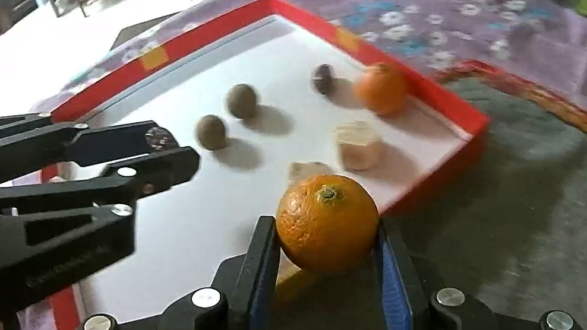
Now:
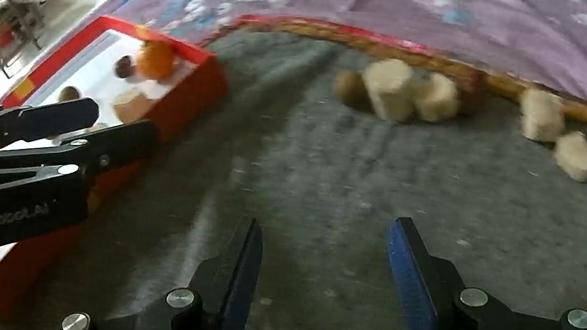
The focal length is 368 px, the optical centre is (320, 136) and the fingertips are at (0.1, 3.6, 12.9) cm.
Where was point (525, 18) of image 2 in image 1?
out of view
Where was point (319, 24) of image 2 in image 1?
[566, 104]
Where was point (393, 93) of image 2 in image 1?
out of view
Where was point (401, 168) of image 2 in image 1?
out of view
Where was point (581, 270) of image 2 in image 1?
out of view
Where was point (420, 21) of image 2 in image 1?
out of view
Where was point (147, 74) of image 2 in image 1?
[368, 103]
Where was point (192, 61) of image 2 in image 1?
[443, 113]
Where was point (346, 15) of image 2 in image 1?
[583, 100]
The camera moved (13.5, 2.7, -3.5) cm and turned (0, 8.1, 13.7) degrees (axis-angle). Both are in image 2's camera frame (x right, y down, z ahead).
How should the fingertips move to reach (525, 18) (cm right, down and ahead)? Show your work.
Match in image 1: out of view, so can't triangulate
Depth ~ 23.9 cm
Right of the camera ~ 15.7 cm
Down from the camera ~ -9.1 cm
Offset = (right, down, depth) - fingertips = (15.7, -9.1, 23.9) - (0.1, 3.6, 12.9) = (15.6, -12.7, 11.0) cm
If I closed now, would that point be between the fingertips? no
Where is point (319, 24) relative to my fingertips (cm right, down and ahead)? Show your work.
Match in image 1: (566, 104)
Lens distortion: too large to triangulate
Depth ~ 27.9 cm
Right of the camera ~ -0.1 cm
Down from the camera ~ -8.8 cm
Offset = (right, down, depth) - fingertips = (-0.1, -8.8, 27.9) - (0.1, 3.6, 12.9) = (-0.2, -12.4, 15.0) cm
If I closed now, would that point be between the fingertips? no
